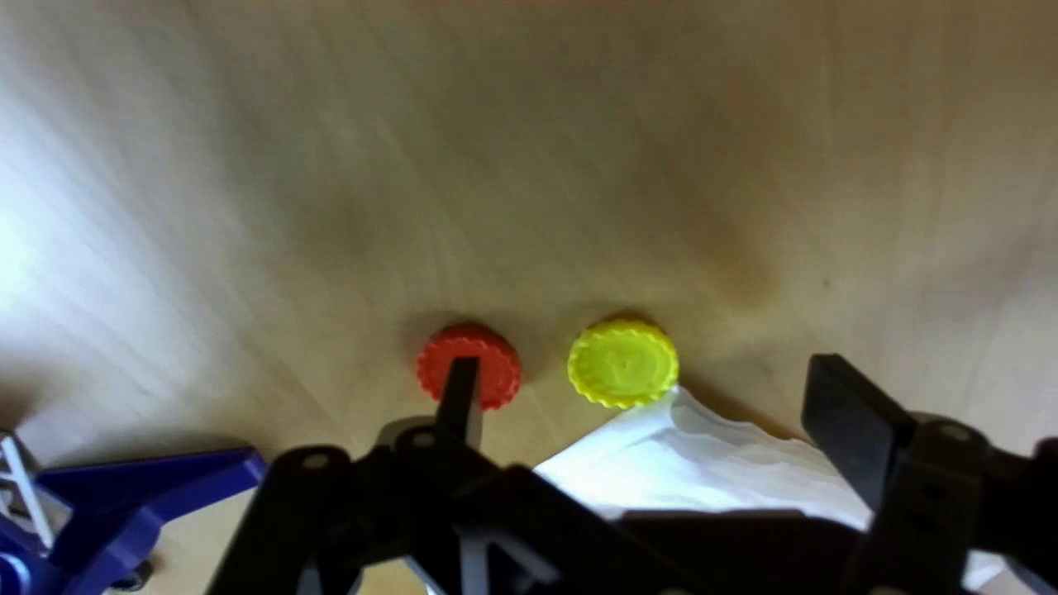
In reality, the yellow disc at (622, 364) is 32 mm wide.
The camera sees the red disc at (499, 361) at a depth of 182 mm.
